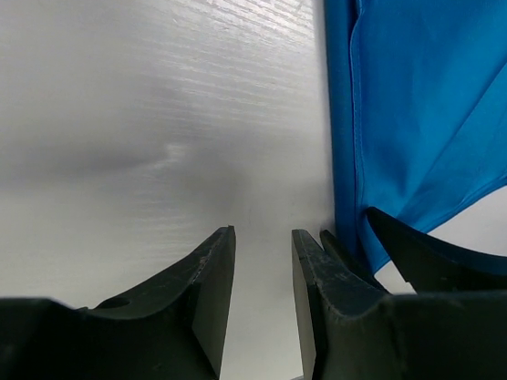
* **sideways move to the cloth at 447,72:** 12 centimeters right
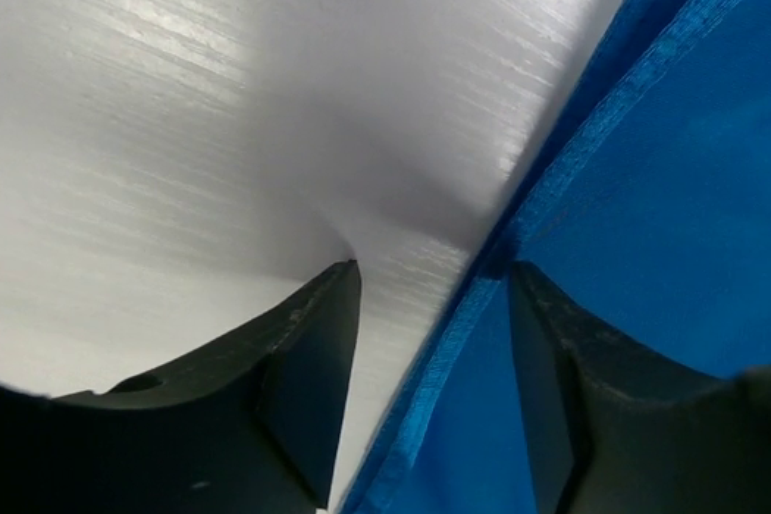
* **sideways move to the cloth at 720,193:** 8 centimeters right
